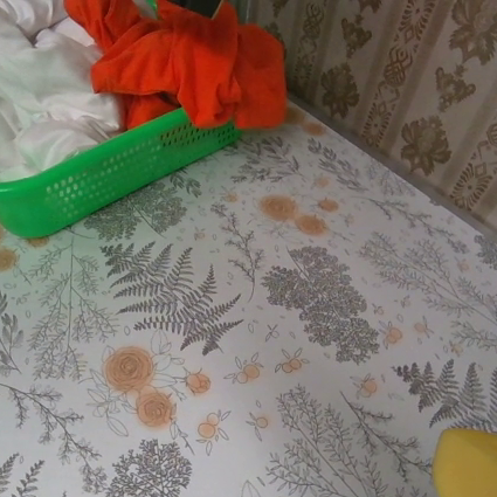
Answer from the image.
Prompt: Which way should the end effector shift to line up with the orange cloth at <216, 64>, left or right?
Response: right

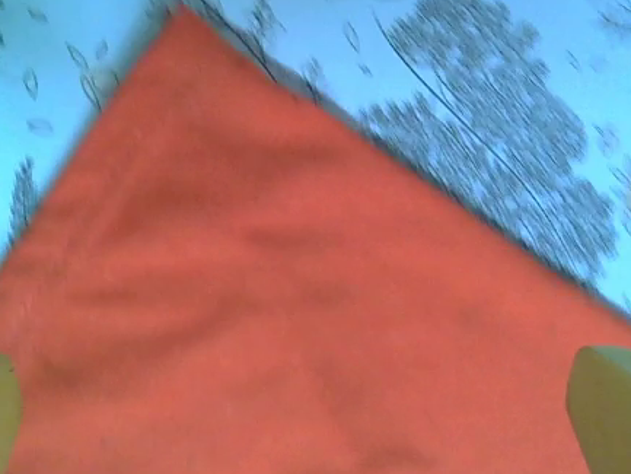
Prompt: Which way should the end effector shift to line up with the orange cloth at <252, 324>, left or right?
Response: left

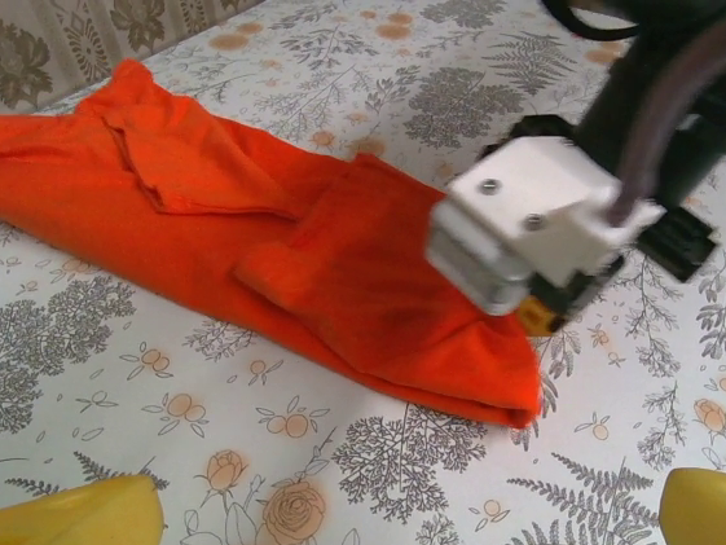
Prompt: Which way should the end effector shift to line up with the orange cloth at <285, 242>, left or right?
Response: left

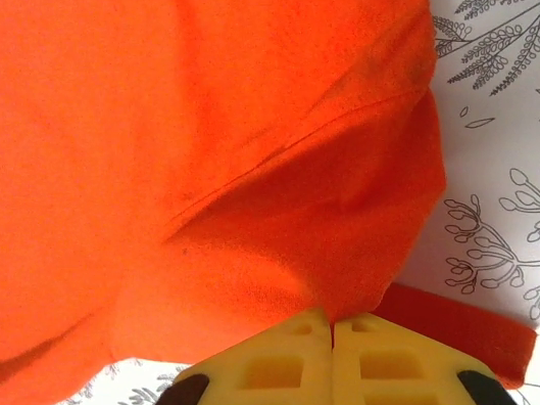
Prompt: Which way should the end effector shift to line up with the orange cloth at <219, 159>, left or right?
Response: left

